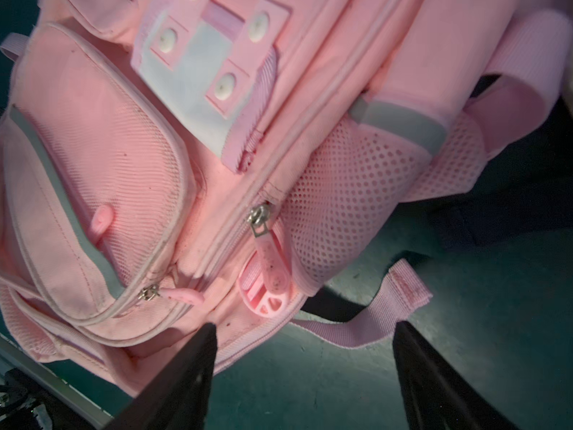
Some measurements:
**Question:** how far away is the spot at (458,136) from the camera in this shot
Report lengths in millimeters. Roughly is fine.
**Answer:** Its depth is about 103 millimetres.

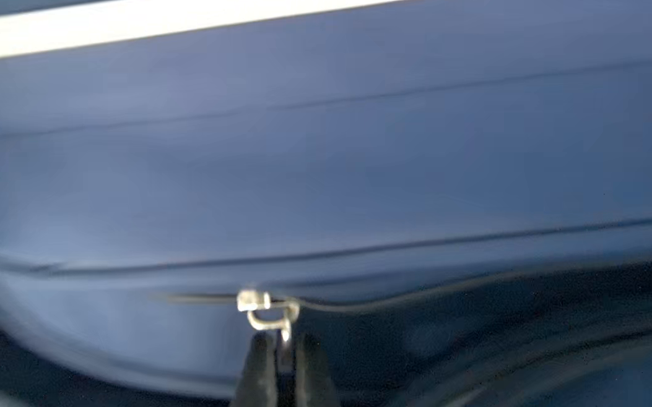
**Question:** how far away is the spot at (187,79) from the camera in this shot
Report lengths in millimeters. Roughly is fine.
**Answer:** Its depth is about 80 millimetres.

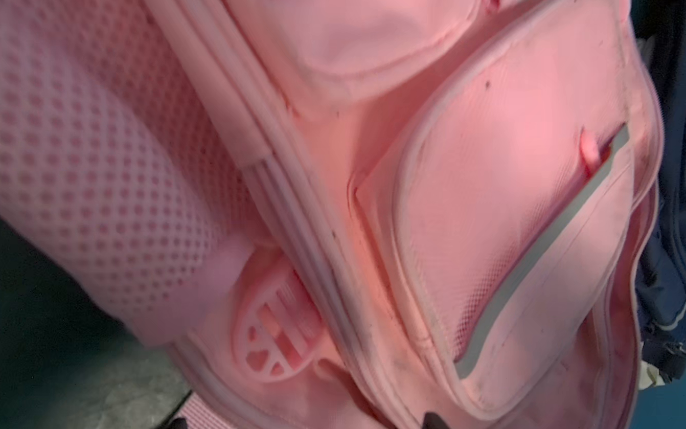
**Question:** how far away is the spot at (409,346) from the camera in this shot
Report lengths in millimeters. Roughly is fine.
**Answer:** Its depth is about 128 millimetres.

